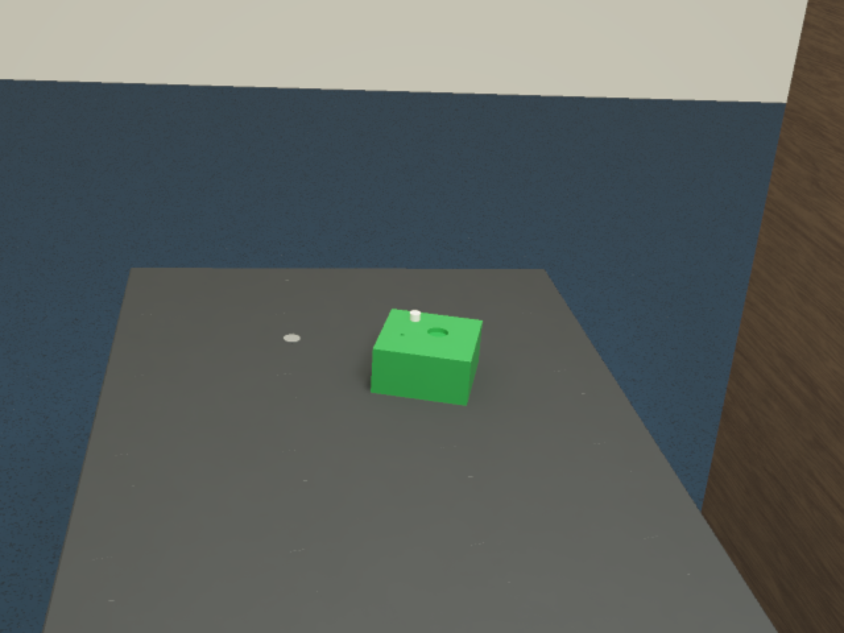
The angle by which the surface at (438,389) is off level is 90 degrees.
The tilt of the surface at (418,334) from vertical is 90 degrees.
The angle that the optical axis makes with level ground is 25 degrees.
